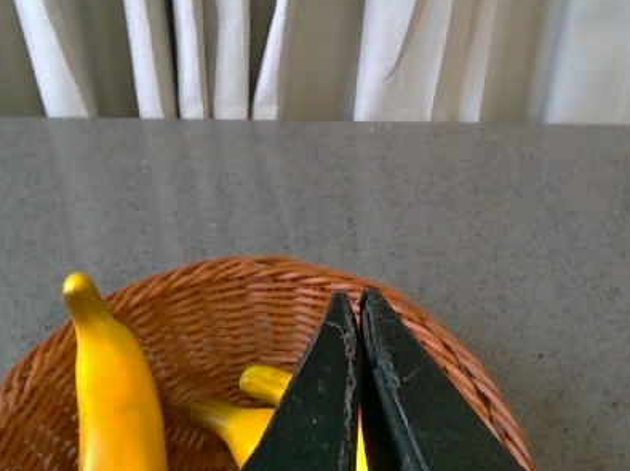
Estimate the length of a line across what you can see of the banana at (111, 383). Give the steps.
Physical size: about 3.3 cm
Edges: (75, 386), (151, 380)
Size in pixels = sqrt((151 - 75)^2 + (386 - 380)^2) = 76 px
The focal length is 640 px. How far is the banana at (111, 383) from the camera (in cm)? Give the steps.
Depth = focal length * physical size / size in pixels = 640 * 3.3 / 76 = 27.8 cm
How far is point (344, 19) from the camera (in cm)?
57.6
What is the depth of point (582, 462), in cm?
32.3
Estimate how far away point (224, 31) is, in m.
0.568
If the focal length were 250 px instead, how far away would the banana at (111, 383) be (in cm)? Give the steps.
Depth = focal length * physical size / size in pixels = 250 * 3.3 / 76 = 10.9 cm
